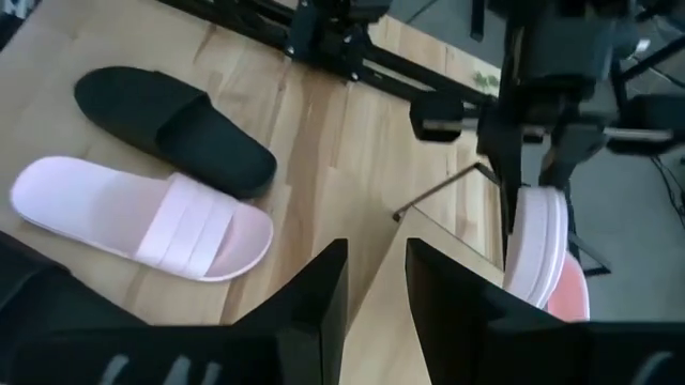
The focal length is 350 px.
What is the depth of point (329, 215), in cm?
47.7
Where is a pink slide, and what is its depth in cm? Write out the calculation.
Pixel: (165, 222)
Edge pixels: (126, 258), (153, 179)
Apparent span = sqrt((153 - 126)^2 + (258 - 179)^2) = 83 px
True span ≈ 8.7 cm
Distance = focal length * true span / apparent span = 350 * 8.7 / 83 = 36.7 cm
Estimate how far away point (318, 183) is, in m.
0.489
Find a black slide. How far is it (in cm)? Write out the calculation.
Pixel: (148, 108)
Edge pixels: (85, 75), (274, 173)
Apparent span = sqrt((274 - 85)^2 + (173 - 75)^2) = 213 px
True span ≈ 23.9 cm
Distance = focal length * true span / apparent span = 350 * 23.9 / 213 = 39.3 cm
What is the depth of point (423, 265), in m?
0.086
